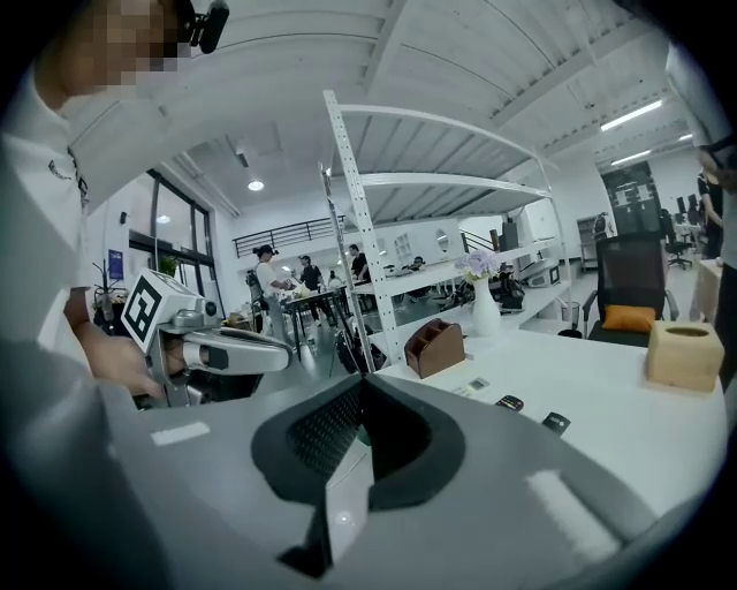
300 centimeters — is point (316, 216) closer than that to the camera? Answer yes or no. no
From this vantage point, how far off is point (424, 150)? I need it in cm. Estimated at 102.3 centimeters.
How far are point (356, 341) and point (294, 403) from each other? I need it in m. It's about 1.432 meters.
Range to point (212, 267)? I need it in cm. It's about 441.1 centimeters away.
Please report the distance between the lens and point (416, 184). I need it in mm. Depth: 671 millimeters.
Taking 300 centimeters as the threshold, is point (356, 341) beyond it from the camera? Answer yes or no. no
